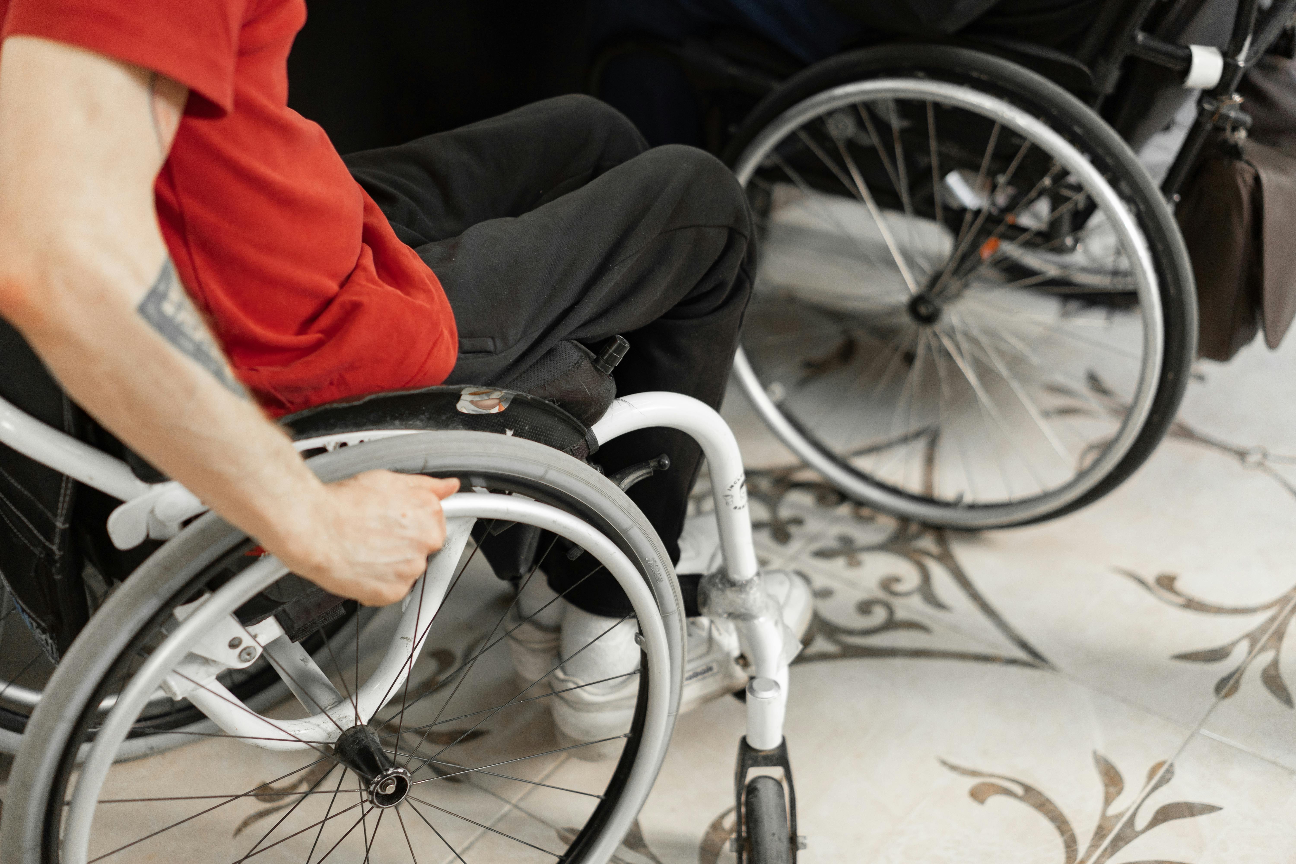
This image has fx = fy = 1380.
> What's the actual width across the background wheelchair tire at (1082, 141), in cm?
49.6 cm.
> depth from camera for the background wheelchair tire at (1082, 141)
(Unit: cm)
136.9 cm.
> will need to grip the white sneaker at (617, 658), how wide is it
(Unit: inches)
4.0 in.
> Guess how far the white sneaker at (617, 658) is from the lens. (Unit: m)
1.293 m.
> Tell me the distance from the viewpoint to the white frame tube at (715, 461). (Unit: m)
1.151 m.
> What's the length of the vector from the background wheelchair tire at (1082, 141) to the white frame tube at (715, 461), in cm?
53.4 cm.
